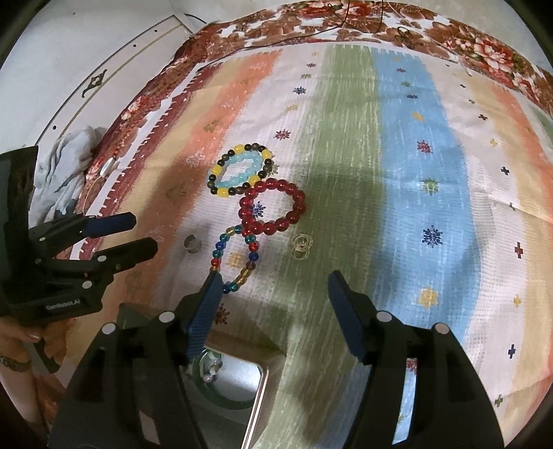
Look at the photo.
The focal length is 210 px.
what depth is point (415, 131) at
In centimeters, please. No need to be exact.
Roughly 22 cm.
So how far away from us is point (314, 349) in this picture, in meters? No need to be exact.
Roughly 0.16 m.
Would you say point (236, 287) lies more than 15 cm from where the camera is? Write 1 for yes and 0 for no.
1
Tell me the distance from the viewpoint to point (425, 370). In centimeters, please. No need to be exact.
Roughly 5 cm.
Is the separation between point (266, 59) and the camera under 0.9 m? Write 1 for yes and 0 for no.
1
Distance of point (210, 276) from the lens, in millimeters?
Roughly 110 mm.
